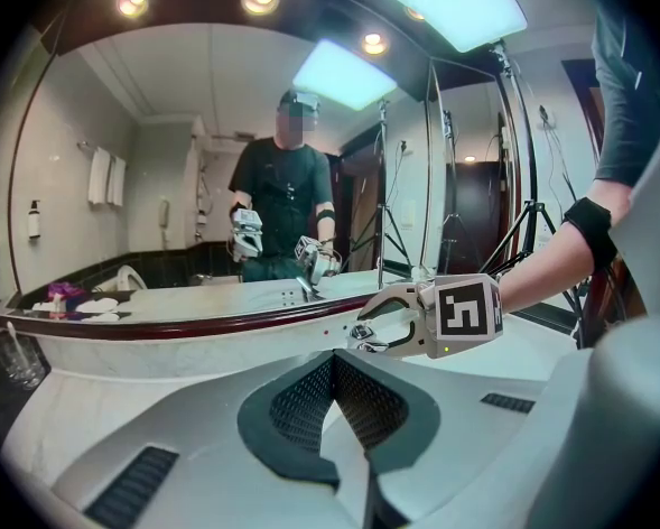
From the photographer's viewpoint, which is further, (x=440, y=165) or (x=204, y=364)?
(x=440, y=165)

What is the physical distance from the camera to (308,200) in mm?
899

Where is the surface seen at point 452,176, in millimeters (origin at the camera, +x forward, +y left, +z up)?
(714, -641, 465)

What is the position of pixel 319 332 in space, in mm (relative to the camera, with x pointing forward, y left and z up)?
(370, 23, -155)

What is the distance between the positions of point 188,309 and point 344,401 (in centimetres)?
68.5

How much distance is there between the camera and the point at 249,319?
288 millimetres

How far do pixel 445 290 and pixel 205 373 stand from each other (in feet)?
1.421

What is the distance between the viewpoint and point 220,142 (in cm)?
144.9

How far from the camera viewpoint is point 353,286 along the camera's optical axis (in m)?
0.867

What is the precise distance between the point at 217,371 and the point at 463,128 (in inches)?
54.51

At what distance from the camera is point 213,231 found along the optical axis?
71.01 inches

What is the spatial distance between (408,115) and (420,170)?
1.417 ft

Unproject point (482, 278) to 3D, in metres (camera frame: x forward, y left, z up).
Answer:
(0.132, -0.150, -0.014)

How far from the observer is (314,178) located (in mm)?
863

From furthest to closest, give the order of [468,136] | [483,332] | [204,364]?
[468,136] → [204,364] → [483,332]

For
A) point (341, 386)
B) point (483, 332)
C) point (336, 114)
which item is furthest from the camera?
point (336, 114)

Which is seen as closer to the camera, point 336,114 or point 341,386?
point 341,386

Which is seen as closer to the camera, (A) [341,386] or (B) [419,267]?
(A) [341,386]

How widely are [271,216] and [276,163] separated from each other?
0.902 ft

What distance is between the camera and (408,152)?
911 millimetres

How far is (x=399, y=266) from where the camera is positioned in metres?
1.051

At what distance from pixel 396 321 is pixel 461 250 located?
0.583 meters

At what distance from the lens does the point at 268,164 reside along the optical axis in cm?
74.1
